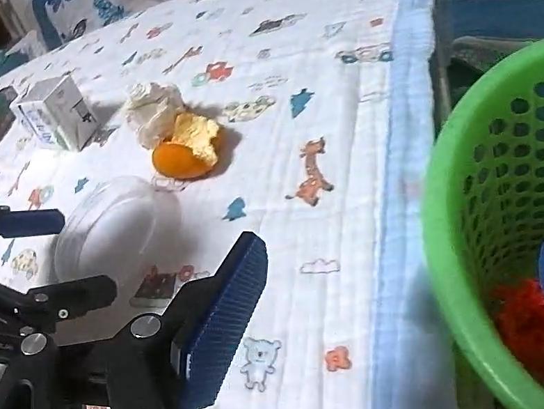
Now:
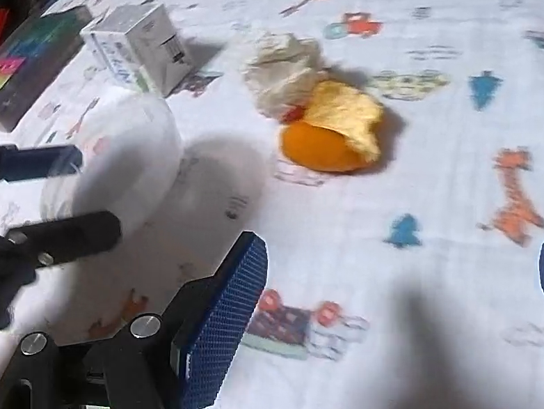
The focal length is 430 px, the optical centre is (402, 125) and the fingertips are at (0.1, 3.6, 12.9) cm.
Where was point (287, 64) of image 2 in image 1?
[154, 105]
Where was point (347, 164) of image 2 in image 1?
[198, 170]
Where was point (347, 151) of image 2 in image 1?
[194, 159]
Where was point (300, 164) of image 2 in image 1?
[169, 177]
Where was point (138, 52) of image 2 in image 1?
[54, 115]
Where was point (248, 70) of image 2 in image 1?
[128, 114]
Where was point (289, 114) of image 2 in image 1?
[162, 144]
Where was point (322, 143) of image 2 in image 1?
[176, 155]
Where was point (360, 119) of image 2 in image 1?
[206, 138]
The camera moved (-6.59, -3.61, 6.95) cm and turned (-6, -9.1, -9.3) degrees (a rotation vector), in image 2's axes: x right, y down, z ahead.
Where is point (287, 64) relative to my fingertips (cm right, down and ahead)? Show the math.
In image 1: (154, 105)
Lens distortion: too large to triangulate
Depth by eye ≈ 22.6 cm
Right of the camera ≈ -6.2 cm
Down from the camera ≈ -3.3 cm
Offset = (right, down, depth) − fingertips = (-6.2, -3.3, 22.6) − (0.1, 3.6, 12.9) = (-6.3, -6.9, 9.7) cm
Between the fingers? no
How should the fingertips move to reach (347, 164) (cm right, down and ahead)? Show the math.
In image 1: (198, 170)
Lens distortion: too large to triangulate
Depth by eye ≈ 20.6 cm
Right of the camera = (x − centre x) × depth ÷ focal length = (347 − 402) × 20.6 ÷ 430 = -2.6 cm
Down from the camera = (y − centre y) × depth ÷ focal length = (164 − 125) × 20.6 ÷ 430 = 1.9 cm
Offset = (right, down, depth) − fingertips = (-2.6, 1.9, 20.6) − (0.1, 3.6, 12.9) = (-2.7, -1.7, 7.7) cm
Between the fingers? no
